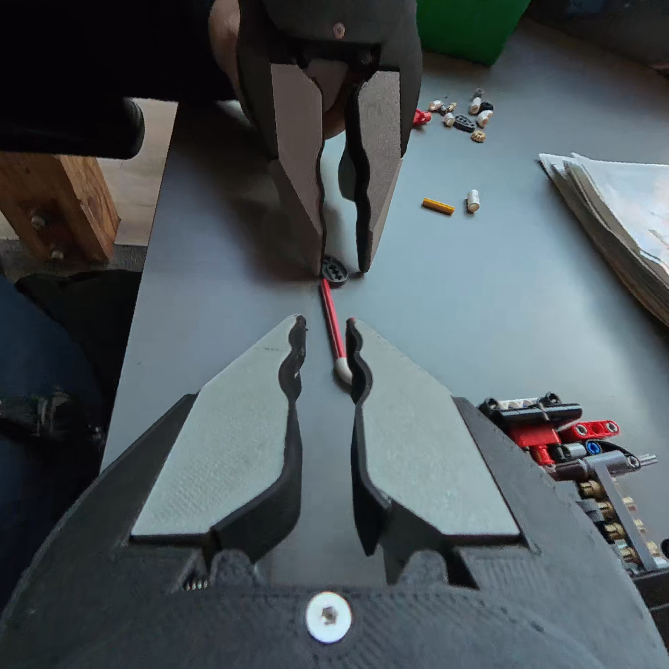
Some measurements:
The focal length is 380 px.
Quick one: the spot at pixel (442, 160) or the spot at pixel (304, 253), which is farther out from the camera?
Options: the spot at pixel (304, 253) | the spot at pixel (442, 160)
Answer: the spot at pixel (442, 160)
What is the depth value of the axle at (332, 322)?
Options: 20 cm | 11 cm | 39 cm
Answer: 20 cm
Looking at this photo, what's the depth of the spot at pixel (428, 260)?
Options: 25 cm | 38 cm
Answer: 25 cm
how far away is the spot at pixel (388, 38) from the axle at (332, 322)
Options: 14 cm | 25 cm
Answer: 14 cm
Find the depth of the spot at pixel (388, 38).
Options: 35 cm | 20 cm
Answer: 20 cm
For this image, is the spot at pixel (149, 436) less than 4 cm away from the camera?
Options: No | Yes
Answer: No
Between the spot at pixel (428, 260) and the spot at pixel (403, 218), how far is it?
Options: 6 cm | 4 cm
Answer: 4 cm
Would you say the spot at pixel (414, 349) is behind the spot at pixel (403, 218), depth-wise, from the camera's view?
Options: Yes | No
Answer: No
